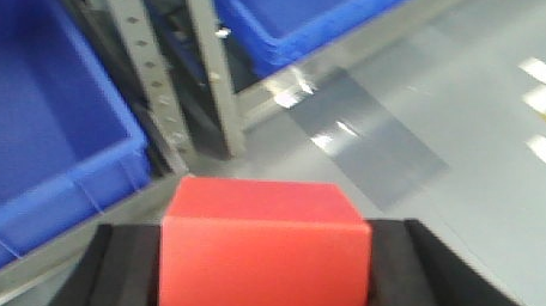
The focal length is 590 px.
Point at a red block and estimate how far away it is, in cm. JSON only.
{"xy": [264, 282], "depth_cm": 9.5}
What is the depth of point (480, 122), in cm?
106.3
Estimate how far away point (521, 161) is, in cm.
107.5
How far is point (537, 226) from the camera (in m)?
1.050
